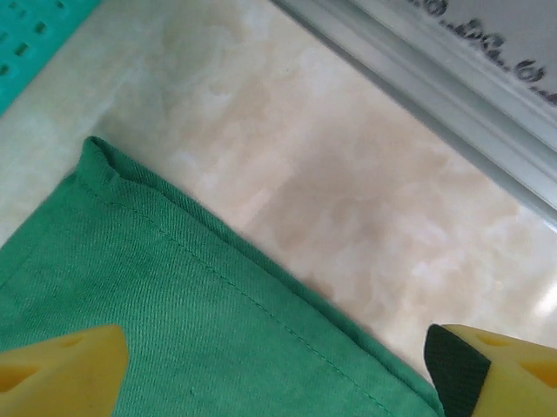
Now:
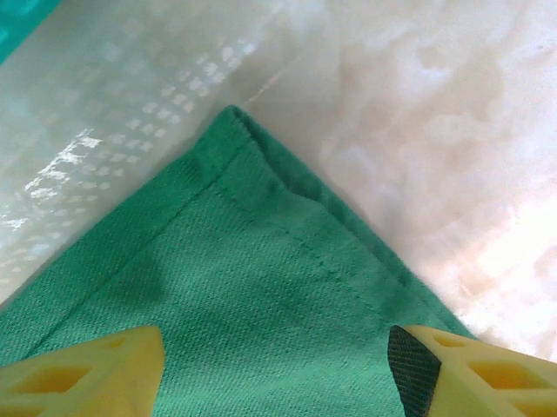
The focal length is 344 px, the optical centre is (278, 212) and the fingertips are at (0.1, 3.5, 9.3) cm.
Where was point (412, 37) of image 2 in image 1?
[204, 79]
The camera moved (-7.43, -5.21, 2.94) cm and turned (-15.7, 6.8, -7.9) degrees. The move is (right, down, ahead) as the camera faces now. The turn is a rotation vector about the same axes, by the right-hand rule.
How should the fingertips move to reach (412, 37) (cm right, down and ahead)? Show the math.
Match in image 1: (204, 79)
Lens distortion: small
Corrected for the turn = (204, 79) rotated by (15.7, -6.8, 7.9) degrees = (174, -68)
Parallax in x = 174 - 412 = -238 px
Pixels from centre = 174 - 278 = -104 px
Depth = (focal length * move right - pixels from centre * move ahead) / parallax = (344 * (-7.43) - (-104) * 2.94) / (-238) = (-2555.92 - (-305.76)) / (-238) = -2250.16 / (-238) = 9.5 cm
Right of the camera = (x - centre x) * depth / focal length = (412 - 278) * 9.5 / 344 = 3.7 cm
Down from the camera = (y - centre y) * depth / focal length = (37 - 212) * 9.5 / 344 = -4.8 cm
From the fingertips = (right, down, depth) - fingertips = (3.7, -4.8, 9.5) - (0.1, 3.5, 9.3) = (3.6, -8.3, 0.2) cm
Would closing now pinch that exact spot? no
